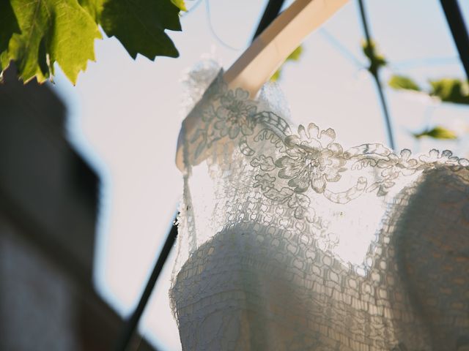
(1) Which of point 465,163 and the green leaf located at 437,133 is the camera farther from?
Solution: the green leaf located at 437,133
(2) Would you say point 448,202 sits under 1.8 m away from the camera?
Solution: yes
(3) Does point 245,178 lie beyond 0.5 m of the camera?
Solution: yes
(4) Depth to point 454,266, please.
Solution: ~1.149 m
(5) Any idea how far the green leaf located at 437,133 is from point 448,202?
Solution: ~0.611 m
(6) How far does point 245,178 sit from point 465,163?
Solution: ~0.236 m
